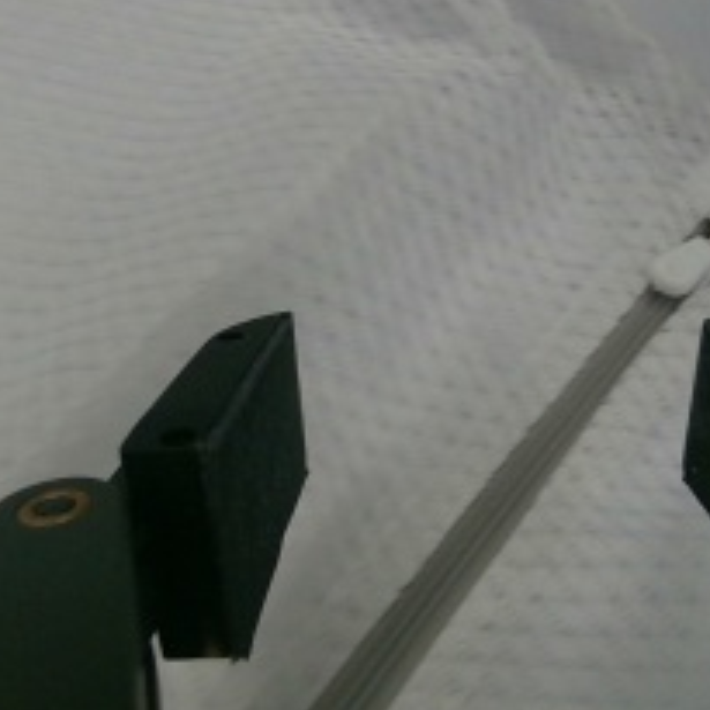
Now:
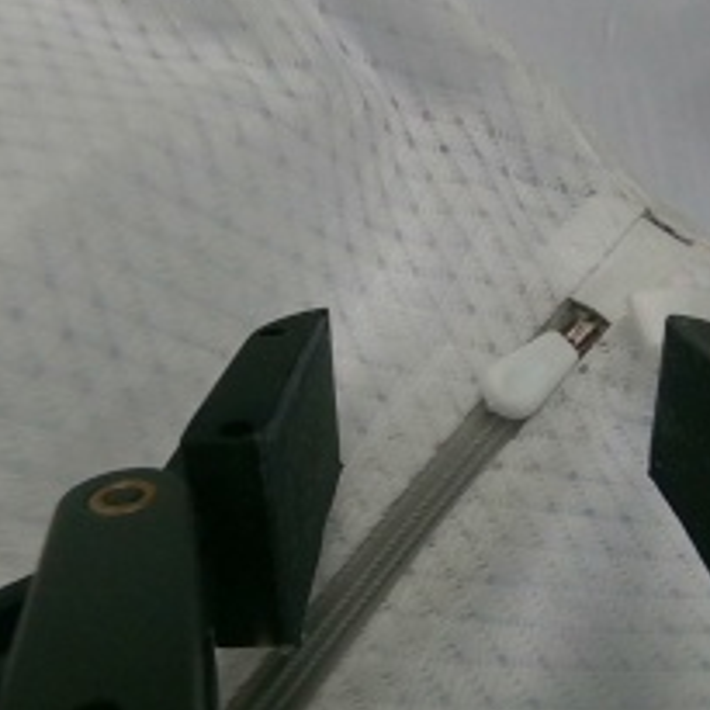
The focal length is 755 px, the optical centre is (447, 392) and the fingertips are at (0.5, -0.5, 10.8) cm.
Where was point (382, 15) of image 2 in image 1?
[557, 20]
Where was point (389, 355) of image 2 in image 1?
[577, 258]
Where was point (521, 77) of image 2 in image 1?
[661, 60]
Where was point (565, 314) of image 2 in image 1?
[706, 228]
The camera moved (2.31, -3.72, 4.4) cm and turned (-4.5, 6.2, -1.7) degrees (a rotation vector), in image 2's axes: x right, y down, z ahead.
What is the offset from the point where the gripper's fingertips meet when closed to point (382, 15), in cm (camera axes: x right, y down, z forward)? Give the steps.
In image 1: (557, 20)
Lens distortion: small
With the camera's turn undone = (557, 20) rotated by (4.5, -6.2, 1.7) degrees = (490, -50)
Shift in x = 490 - 382 = 108 px
Pixels from centre = 490 - 447 = 43 px
Depth = (focal length · move right - pixels from centre · move ahead) / shift = (755 · 2.31 - 43 · 4.4) / 108 = (1744.05 - 189.2) / 108 = 1554.85 / 108 = 14.4 cm
Right of the camera = (x - centre x) · depth / focal length = (382 - 447) · 14.4 / 755 = -1.2 cm
Down from the camera = (y - centre y) · depth / focal length = (15 - 392) · 14.4 / 755 = -7.2 cm
From the fingertips = (right, down, depth) - fingertips = (-1.2, -7.2, 14.4) - (0.5, -0.5, 10.8) = (-1.7, -6.7, 3.6) cm
Between the fingers? no
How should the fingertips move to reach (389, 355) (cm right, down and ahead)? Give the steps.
In image 1: (577, 258)
Lens distortion: small
With the camera's turn undone = (577, 258) rotated by (4.5, -6.2, 1.7) degrees = (500, 201)
Shift in y = 201 - 355 = -154 px
Pixels from centre = 201 - 392 = -191 px
Depth = (focal length · move down - pixels from centre · move ahead) / shift = (755 · (-3.72) - (-191) · 4.4) / (-154) = (-2808.6 - (-840.4)) / (-154) = -1968.2 / (-154) = 12.8 cm
Right of the camera = (x - centre x) · depth / focal length = (389 - 447) · 12.8 / 755 = -1.0 cm
Down from the camera = (y - centre y) · depth / focal length = (355 - 392) · 12.8 / 755 = -0.6 cm
From the fingertips = (right, down, depth) - fingertips = (-1.0, -0.6, 12.8) - (0.5, -0.5, 10.8) = (-1.5, -0.1, 2.0) cm
Between the fingers? no
